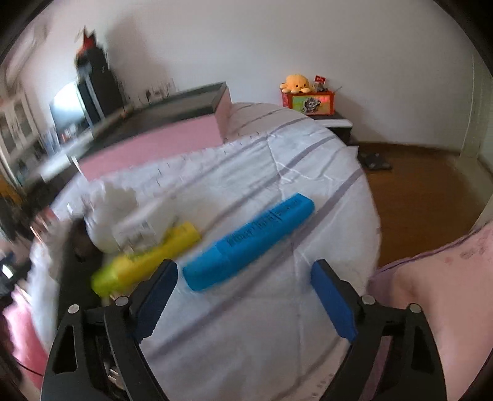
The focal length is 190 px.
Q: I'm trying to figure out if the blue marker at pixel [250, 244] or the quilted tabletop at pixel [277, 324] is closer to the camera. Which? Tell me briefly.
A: Looks like the quilted tabletop.
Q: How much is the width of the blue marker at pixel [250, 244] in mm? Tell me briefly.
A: 22 millimetres, roughly.
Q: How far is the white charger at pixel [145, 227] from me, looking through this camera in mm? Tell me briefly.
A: Approximately 119 millimetres.
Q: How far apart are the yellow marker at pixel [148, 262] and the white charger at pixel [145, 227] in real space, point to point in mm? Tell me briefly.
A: Just about 26 millimetres.
